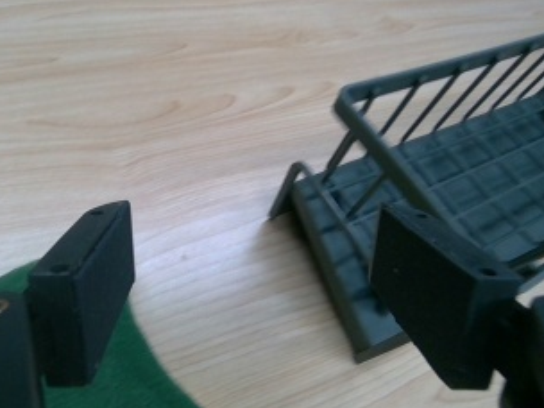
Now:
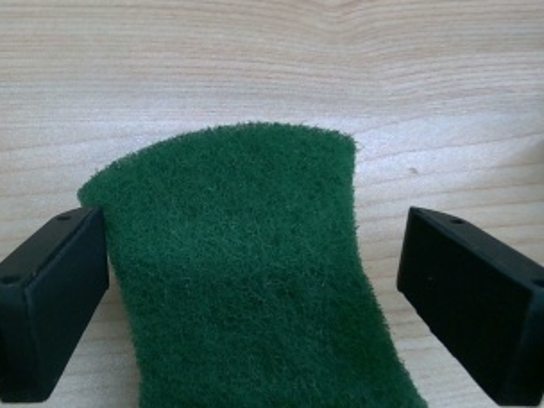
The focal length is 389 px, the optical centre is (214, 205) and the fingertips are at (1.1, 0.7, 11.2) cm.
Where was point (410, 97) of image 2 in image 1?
[177, 212]
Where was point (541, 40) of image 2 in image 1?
[253, 164]
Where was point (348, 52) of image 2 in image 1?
[134, 192]
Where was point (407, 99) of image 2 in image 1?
[175, 213]
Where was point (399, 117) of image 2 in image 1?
[172, 225]
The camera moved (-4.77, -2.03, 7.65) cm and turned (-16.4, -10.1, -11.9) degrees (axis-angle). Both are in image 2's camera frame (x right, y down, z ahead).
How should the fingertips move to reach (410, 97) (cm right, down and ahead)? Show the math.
Match in image 1: (177, 212)
Lens distortion: small
Corrected for the turn = (177, 212) rotated by (16.4, 10.1, 11.9) degrees = (257, 98)
Parallax in x = 257 − 410 = -153 px
Pixels from centre = 257 − 214 = 43 px
Depth = (focal length × move right − pixels from centre × move ahead) / parallax = (389 × (-4.77) − 43 × 7.65) / (-153) = (-1855.53 − 328.95) / (-153) = -2184.48 / (-153) = 14.3 cm
Right of the camera = (x − centre x) × depth / focal length = (410 − 214) × 14.3 / 389 = 7.2 cm
Down from the camera = (y − centre y) × depth / focal length = (97 − 205) × 14.3 / 389 = -4.0 cm
Offset = (right, down, depth) − fingertips = (7.2, -4.0, 14.3) − (1.1, 0.7, 11.2) = (6.1, -4.7, 3.1) cm
Between the fingers? no
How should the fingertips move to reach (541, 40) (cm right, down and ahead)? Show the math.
Match in image 1: (253, 164)
Lens distortion: small
Corrected for the turn = (253, 164) rotated by (16.4, 10.1, 11.9) degrees = (351, 59)
Parallax in x = 351 − 541 = -190 px
Pixels from centre = 351 − 214 = 137 px
Depth = (focal length × move right − pixels from centre × move ahead) / parallax = (389 × (-4.77) − 137 × 7.65) / (-190) = (-1855.53 − 1048.05) / (-190) = -2903.58 / (-190) = 15.3 cm
Right of the camera ≈ 13.0 cm
Down from the camera ≈ -6.6 cm
Offset = (right, down, depth) − fingertips = (13.0, -6.6, 15.3) − (1.1, 0.7, 11.2) = (11.9, -7.3, 4.1) cm
Between the fingers? no
